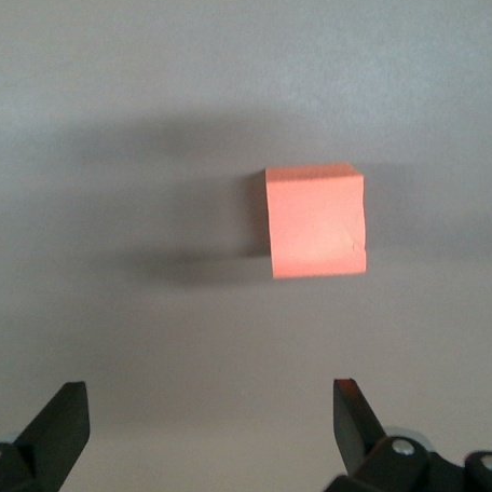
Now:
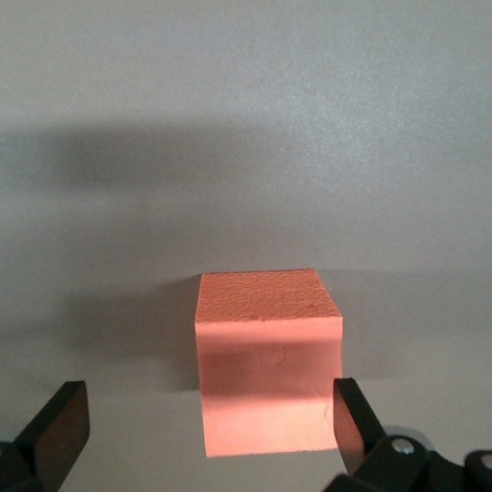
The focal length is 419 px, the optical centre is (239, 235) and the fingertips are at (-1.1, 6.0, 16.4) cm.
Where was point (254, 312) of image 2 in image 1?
[304, 176]
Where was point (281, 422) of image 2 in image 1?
[325, 251]
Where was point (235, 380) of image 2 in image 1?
[295, 221]
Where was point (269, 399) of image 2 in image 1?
[314, 235]
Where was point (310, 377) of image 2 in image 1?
[342, 219]
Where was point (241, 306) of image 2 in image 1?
[295, 176]
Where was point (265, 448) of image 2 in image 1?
[313, 271]
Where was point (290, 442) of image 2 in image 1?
[330, 267]
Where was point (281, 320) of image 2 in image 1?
[322, 180]
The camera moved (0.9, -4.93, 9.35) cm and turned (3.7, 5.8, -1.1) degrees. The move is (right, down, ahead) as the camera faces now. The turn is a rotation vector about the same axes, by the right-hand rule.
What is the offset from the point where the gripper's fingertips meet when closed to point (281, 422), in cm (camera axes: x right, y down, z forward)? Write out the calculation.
In image 1: (325, 251)
Lens distortion: small
With the camera's turn undone = (325, 251) rotated by (-3.7, -5.8, 1.1) degrees = (281, 279)
Parallax in y = 279 - 422 = -143 px
Pixels from centre = 279 - 235 = 44 px
Depth = (focal length * move down - pixels from centre * move ahead) / parallax = (419 * (-4.93) - 44 * 9.35) / (-143) = (-2065.67 - 411.4) / (-143) = -2477.07 / (-143) = 17.3 cm
Right of the camera = (x - centre x) * depth / focal length = (281 - 239) * 17.3 / 419 = 1.7 cm
Down from the camera = (y - centre y) * depth / focal length = (422 - 235) * 17.3 / 419 = 7.7 cm
Offset = (right, down, depth) - fingertips = (1.7, 7.7, 17.3) - (-1.1, 6.0, 16.4) = (2.8, 1.7, 0.9) cm
Between the fingers? no
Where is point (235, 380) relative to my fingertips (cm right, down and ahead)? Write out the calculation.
In image 1: (295, 221)
Lens distortion: small
With the camera's turn undone = (295, 221) rotated by (-3.7, -5.8, 1.1) degrees = (252, 249)
Parallax in y = 249 - 380 = -131 px
Pixels from centre = 249 - 235 = 14 px
Depth = (focal length * move down - pixels from centre * move ahead) / parallax = (419 * (-4.93) - 14 * 9.35) / (-131) = (-2065.67 - 130.9) / (-131) = -2196.57 / (-131) = 16.8 cm
Right of the camera = (x - centre x) * depth / focal length = (235 - 239) * 16.8 / 419 = -0.2 cm
Down from the camera = (y - centre y) * depth / focal length = (380 - 235) * 16.8 / 419 = 5.8 cm
Offset = (right, down, depth) - fingertips = (-0.2, 5.8, 16.8) - (-1.1, 6.0, 16.4) = (0.9, -0.2, 0.4) cm
Between the fingers? yes
